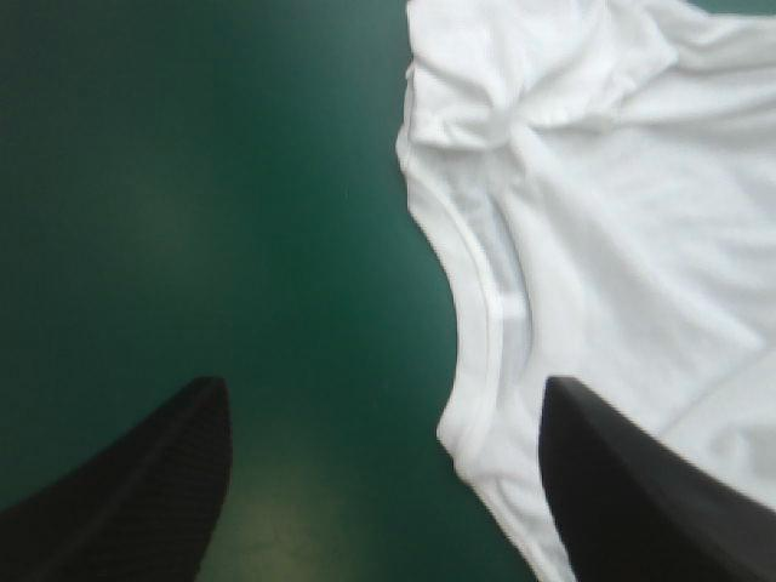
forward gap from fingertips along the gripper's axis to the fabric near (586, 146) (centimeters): 26
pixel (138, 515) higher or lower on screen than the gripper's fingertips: lower
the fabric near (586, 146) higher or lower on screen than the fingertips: higher
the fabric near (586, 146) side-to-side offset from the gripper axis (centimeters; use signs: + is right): 12
